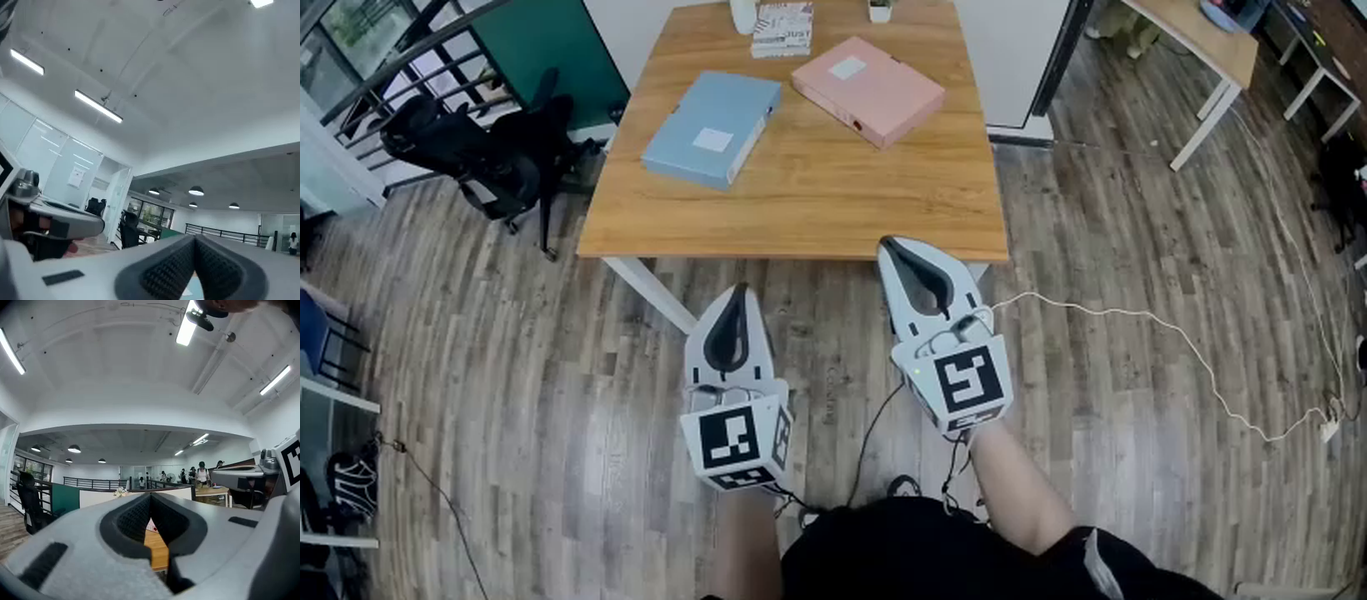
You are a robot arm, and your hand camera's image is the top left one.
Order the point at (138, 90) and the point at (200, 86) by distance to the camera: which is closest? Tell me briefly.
Looks like the point at (200, 86).

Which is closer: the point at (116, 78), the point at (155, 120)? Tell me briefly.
the point at (116, 78)

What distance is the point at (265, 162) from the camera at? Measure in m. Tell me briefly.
Looks like 2.82 metres.

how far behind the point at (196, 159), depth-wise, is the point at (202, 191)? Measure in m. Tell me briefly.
Around 1.58 metres deeper.

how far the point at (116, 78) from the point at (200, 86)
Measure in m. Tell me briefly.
Roughly 1.99 metres in a straight line.

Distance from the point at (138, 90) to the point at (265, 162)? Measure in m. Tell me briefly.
Just about 4.30 metres.

